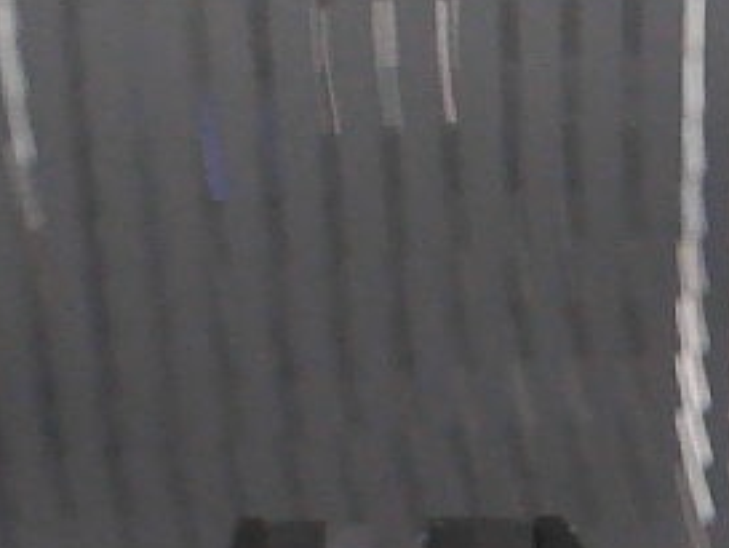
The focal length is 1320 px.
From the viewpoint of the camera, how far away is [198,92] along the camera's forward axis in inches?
13.98

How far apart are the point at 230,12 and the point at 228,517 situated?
142mm

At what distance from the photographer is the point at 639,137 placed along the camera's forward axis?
1.168 feet

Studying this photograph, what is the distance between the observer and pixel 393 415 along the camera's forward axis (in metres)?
0.375

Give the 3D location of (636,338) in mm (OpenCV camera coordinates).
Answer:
(76, 18, 368)

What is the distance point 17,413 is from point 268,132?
0.106 metres

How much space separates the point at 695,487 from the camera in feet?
1.241

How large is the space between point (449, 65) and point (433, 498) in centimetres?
12.3

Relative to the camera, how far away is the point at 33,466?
0.378 m

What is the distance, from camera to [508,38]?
13.83 inches

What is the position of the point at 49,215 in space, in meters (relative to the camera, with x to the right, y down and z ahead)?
(-0.085, -0.016, 0.363)

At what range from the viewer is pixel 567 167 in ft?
1.174

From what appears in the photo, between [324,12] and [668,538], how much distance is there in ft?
0.586

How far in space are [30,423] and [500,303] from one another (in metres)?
0.136

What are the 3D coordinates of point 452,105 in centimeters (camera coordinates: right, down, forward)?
(2.4, -4.5, 35.5)

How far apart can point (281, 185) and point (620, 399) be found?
113 mm

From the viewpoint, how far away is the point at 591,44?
1.153ft

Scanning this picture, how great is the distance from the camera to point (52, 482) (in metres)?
0.379
